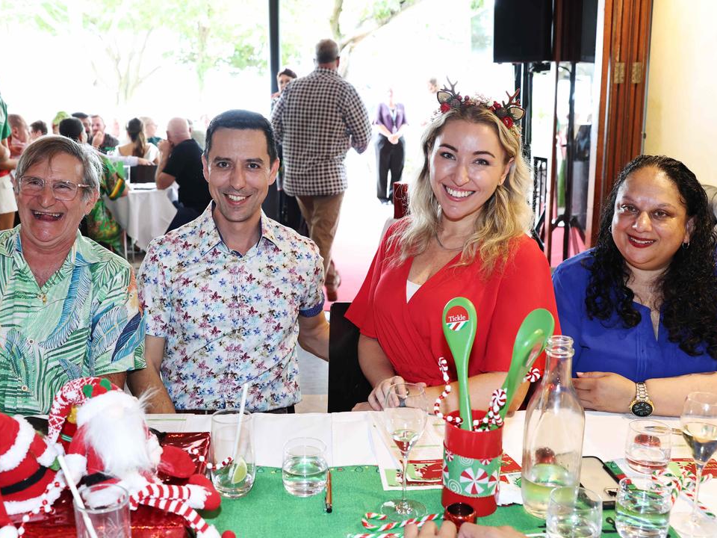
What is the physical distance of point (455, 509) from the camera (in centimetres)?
119

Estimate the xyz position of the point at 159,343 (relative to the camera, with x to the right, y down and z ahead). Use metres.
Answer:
(-0.57, 0.21, 2.02)

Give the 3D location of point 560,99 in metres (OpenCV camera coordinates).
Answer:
(1.48, -1.24, 5.31)

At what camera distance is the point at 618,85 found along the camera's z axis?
3.82 m

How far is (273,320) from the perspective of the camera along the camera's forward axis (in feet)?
6.82

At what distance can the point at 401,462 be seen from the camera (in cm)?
143

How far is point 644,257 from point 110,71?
24.5 ft

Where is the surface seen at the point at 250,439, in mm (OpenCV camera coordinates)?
(-197, 312, 1292)

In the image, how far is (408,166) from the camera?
1013 cm

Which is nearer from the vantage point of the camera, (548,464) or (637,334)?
(548,464)

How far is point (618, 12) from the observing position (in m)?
3.76

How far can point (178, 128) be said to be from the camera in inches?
210

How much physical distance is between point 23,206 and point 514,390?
1301mm

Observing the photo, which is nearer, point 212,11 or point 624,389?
point 624,389

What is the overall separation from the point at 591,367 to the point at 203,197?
3.56 metres

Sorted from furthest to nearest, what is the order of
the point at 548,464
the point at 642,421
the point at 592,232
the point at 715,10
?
1. the point at 592,232
2. the point at 715,10
3. the point at 642,421
4. the point at 548,464

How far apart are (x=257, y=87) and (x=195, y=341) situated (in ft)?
19.2

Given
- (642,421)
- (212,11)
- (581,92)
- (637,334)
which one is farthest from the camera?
(212,11)

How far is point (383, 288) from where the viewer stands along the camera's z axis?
6.78 ft

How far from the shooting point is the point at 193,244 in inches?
80.3

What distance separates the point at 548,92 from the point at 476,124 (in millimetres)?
3987

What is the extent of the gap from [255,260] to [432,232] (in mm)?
529

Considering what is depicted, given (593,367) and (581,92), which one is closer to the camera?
(593,367)
